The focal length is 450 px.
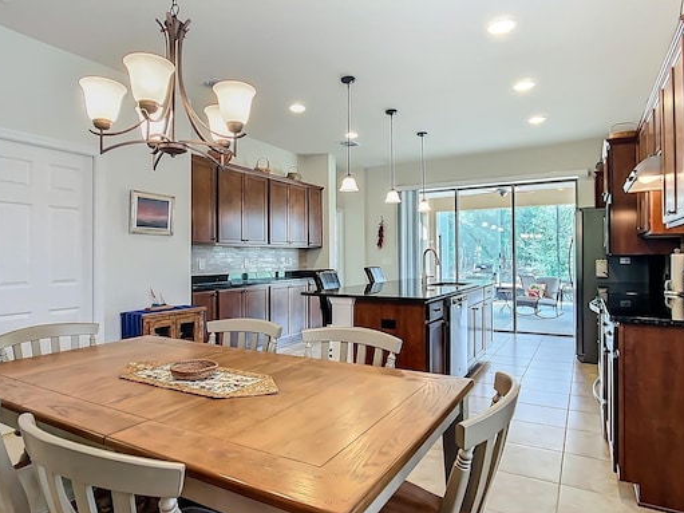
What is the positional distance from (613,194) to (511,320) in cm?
346

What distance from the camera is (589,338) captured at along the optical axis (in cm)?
522

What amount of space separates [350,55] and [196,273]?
3.23 meters

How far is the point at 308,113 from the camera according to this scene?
4.93 m

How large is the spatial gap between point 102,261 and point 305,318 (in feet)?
11.0

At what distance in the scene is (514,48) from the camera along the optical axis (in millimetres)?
3440

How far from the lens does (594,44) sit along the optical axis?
11.1 feet

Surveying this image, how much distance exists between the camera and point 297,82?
159 inches

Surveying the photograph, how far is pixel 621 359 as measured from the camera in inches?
91.3

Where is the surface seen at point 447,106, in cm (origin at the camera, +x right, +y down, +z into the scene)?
(110, -157, 474)

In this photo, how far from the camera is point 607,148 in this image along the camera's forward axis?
4.29 meters

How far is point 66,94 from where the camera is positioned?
11.3ft

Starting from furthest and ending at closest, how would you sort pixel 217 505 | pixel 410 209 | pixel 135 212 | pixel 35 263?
pixel 410 209 > pixel 135 212 > pixel 35 263 > pixel 217 505

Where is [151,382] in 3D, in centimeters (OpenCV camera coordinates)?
(-70, 46, 166)

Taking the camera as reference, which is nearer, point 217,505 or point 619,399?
point 217,505

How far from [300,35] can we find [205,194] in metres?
2.47

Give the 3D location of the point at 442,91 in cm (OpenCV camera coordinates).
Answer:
(95, -157, 432)

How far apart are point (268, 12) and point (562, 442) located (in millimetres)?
3387

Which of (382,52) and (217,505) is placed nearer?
(217,505)

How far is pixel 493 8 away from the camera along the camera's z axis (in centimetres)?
287

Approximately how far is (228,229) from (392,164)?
3338 millimetres

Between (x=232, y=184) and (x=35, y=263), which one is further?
(x=232, y=184)

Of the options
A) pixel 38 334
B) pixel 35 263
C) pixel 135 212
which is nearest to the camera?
pixel 38 334
